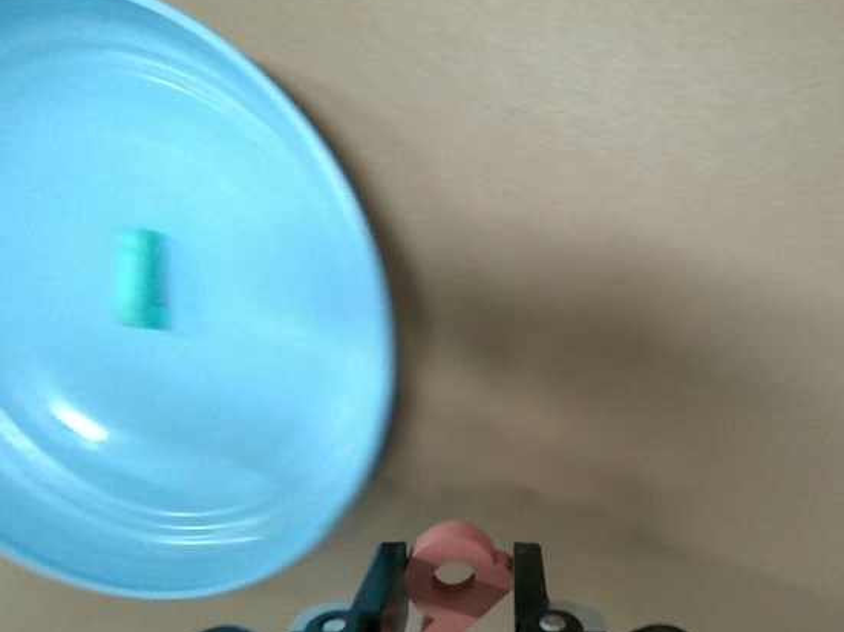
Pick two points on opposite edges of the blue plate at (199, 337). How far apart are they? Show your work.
Physical size ≈ 18.1 cm
Opposite edges: (196, 23), (196, 594)
Apparent size = 594 - 23 = 571 px
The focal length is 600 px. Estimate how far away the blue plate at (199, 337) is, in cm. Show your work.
Distance = focal length * physical size / apparent size = 600 * 18.1 / 571 = 19.0 cm
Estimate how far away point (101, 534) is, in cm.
22.0
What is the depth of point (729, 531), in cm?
20.1
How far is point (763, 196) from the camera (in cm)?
17.2
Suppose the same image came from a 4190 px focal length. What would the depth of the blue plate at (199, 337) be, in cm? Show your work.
Distance = focal length * physical size / apparent size = 4190 * 18.1 / 571 = 132.8 cm
